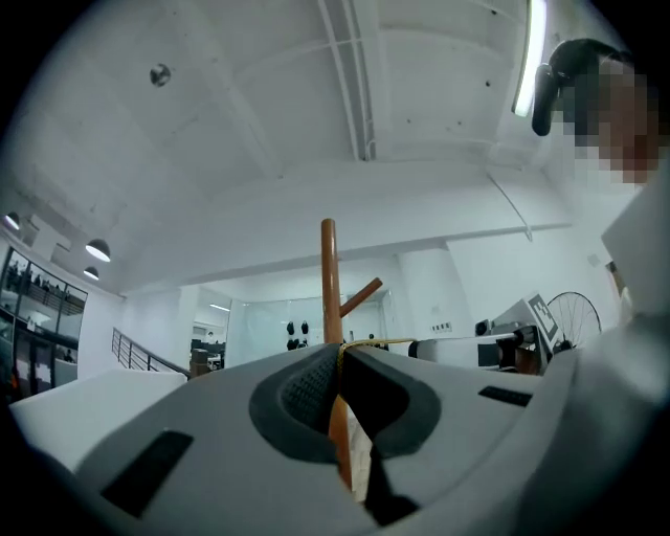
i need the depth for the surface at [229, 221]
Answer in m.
1.90 meters
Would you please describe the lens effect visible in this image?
Wide fisheye distortion with dark corners
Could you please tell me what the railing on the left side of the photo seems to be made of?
The railing seems to be made of dark metal.
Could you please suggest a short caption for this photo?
Gripper's view of a white-walled indoor space
